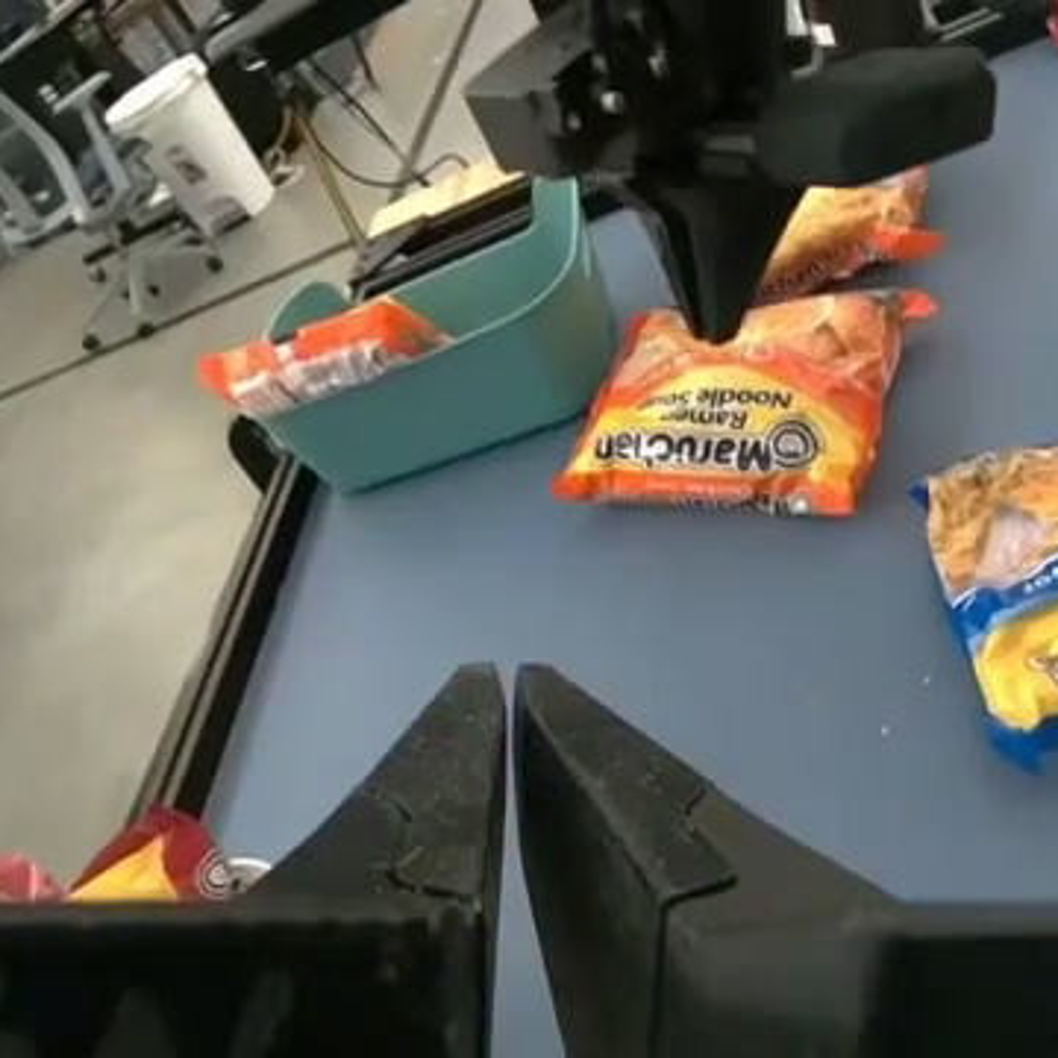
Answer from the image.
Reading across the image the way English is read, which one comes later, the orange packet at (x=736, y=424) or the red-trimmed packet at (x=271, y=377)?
The orange packet.
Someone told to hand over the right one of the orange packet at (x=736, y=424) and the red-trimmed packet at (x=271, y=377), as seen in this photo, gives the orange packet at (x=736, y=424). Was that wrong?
No.
